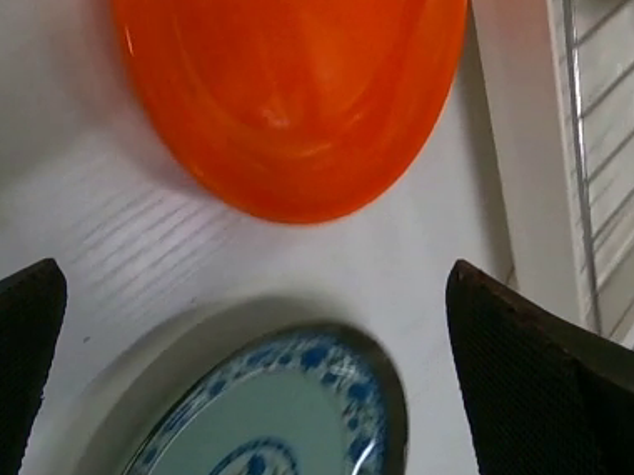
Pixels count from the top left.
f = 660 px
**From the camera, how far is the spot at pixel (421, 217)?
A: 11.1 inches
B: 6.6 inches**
A: 11.1 inches

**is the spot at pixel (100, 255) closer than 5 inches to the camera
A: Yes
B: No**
B: No

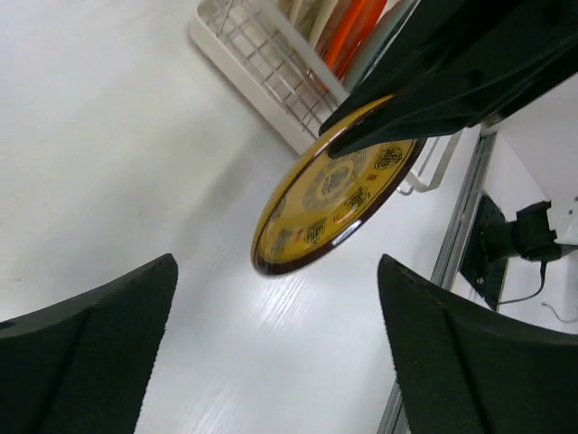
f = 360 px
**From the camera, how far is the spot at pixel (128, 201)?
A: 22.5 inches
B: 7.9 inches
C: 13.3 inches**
C: 13.3 inches

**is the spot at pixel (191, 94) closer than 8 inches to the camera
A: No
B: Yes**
A: No

